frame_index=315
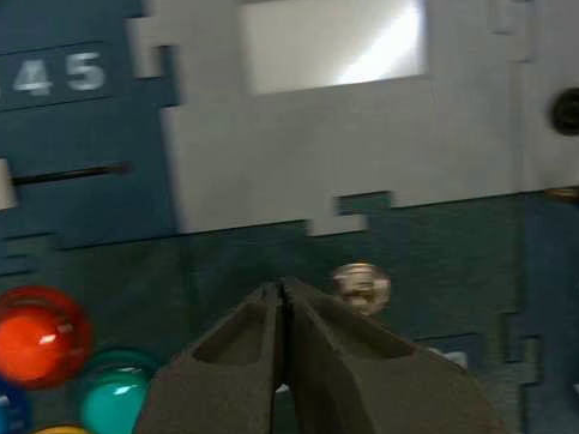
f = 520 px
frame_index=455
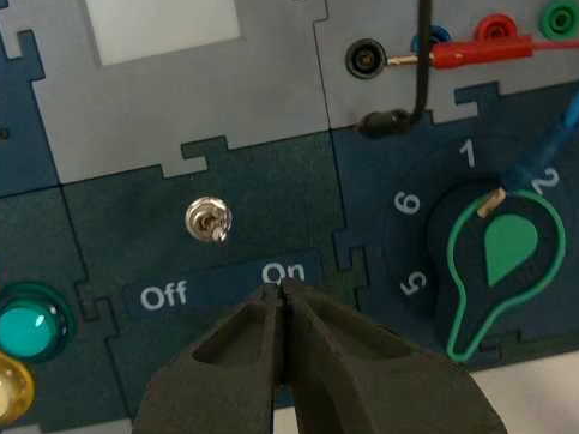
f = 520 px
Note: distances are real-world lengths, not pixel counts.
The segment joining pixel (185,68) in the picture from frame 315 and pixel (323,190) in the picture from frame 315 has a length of 53 millimetres.
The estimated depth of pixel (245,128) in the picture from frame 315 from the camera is 149 millimetres.
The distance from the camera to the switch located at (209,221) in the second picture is 192 millimetres.
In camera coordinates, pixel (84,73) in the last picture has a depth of 175 millimetres.
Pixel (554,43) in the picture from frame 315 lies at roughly 151 millimetres from the camera.
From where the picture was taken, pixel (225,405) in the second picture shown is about 74 millimetres away.
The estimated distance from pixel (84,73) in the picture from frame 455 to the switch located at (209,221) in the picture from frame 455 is 68 millimetres.
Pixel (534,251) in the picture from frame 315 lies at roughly 164 millimetres from the camera.
